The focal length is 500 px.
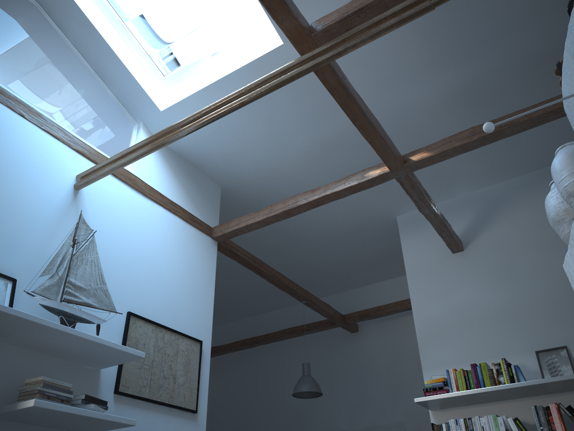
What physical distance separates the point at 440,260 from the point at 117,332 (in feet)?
12.2

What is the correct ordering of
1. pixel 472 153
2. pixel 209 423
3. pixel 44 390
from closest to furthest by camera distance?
1. pixel 44 390
2. pixel 472 153
3. pixel 209 423

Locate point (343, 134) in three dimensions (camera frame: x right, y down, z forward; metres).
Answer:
(0.58, -0.83, 5.15)

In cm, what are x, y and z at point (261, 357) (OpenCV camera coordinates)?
(-45, 250, 876)

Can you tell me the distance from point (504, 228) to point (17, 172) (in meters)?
4.88

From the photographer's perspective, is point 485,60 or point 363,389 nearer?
point 485,60

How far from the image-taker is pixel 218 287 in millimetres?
8198

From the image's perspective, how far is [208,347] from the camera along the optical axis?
4.79 meters

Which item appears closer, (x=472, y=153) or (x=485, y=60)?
(x=485, y=60)

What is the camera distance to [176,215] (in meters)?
5.00

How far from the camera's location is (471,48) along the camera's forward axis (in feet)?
14.0

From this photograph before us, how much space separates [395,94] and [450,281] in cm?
230

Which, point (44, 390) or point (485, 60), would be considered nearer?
point (44, 390)

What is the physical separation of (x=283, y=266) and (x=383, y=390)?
2343 millimetres

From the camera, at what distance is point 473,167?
5648 millimetres

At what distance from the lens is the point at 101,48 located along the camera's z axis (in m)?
4.57

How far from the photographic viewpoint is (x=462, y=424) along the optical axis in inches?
182

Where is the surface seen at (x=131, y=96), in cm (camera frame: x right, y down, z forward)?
(-152, -116, 485)

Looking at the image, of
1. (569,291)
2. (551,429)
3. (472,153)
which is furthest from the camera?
(472,153)

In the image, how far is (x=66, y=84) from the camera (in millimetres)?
4386

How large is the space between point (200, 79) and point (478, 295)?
3708 millimetres

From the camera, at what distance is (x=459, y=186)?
234 inches

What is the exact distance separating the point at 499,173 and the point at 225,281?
439 cm
